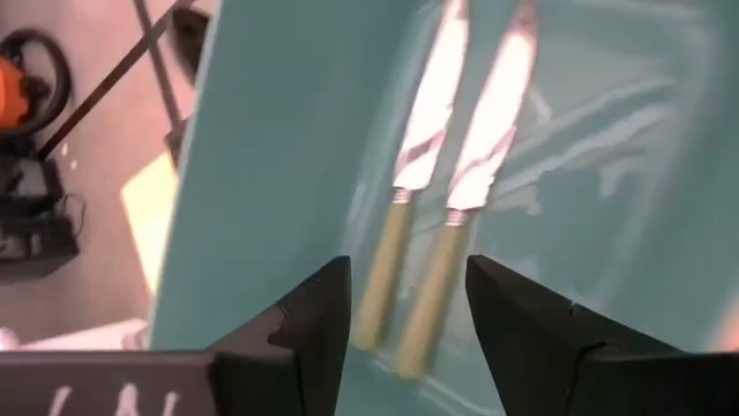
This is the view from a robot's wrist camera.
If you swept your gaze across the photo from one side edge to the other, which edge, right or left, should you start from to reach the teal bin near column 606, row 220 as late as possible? left
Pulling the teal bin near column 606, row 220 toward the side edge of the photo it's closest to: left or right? right
